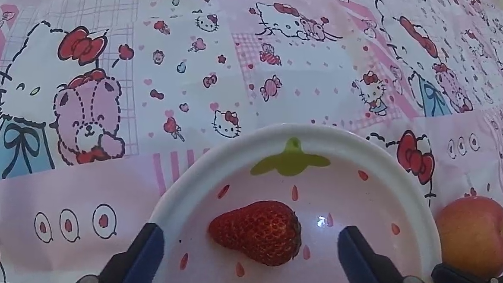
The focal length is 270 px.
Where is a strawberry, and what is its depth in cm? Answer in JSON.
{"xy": [257, 237], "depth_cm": 13.0}
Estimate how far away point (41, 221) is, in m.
0.116
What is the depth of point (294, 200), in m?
0.166
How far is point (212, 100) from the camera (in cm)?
16.1
